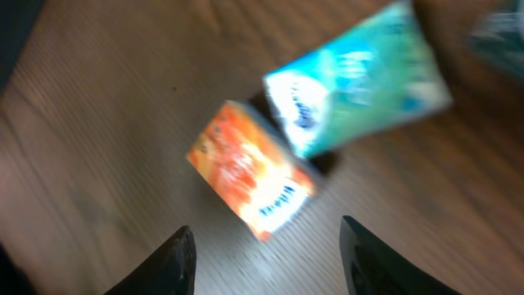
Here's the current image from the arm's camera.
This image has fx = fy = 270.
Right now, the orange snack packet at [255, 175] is 2.3 inches from the gripper tips.
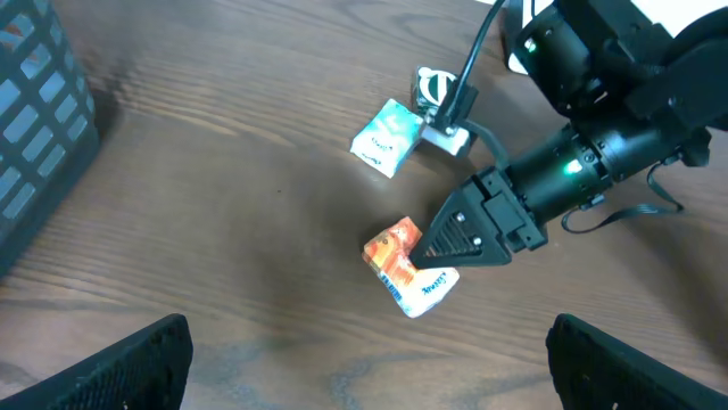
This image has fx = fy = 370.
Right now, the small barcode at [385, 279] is 9.0 inches from the gripper tips.
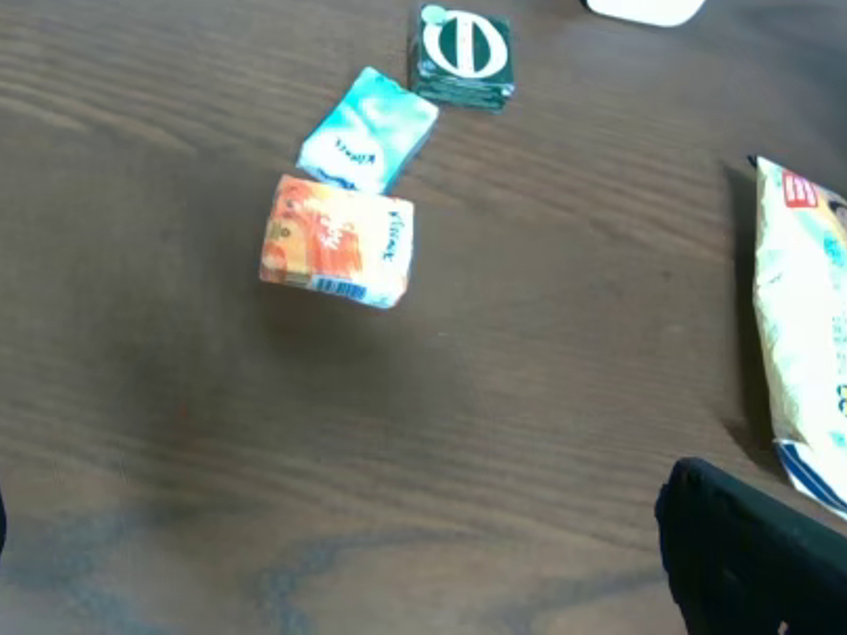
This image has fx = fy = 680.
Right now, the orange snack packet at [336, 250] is 9.9 inches from the gripper tips.
